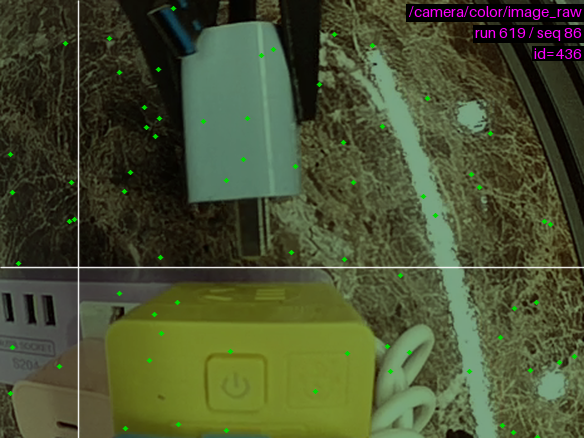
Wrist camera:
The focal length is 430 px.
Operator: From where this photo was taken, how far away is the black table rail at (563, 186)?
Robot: 0.188 metres
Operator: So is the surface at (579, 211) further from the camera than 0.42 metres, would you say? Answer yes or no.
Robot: no
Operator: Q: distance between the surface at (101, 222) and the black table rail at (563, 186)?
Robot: 0.229 metres
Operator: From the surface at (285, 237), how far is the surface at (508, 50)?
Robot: 0.156 metres
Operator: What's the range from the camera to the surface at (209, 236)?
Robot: 0.189 metres
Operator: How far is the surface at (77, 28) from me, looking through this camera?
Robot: 0.213 metres
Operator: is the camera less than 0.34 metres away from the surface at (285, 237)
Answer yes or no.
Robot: yes
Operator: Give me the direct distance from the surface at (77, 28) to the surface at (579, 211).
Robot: 0.291 metres
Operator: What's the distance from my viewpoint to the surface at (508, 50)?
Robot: 0.201 metres
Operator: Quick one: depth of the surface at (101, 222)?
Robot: 0.192 metres
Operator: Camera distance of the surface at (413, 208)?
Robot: 0.188 metres
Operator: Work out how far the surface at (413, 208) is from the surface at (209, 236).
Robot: 0.092 metres
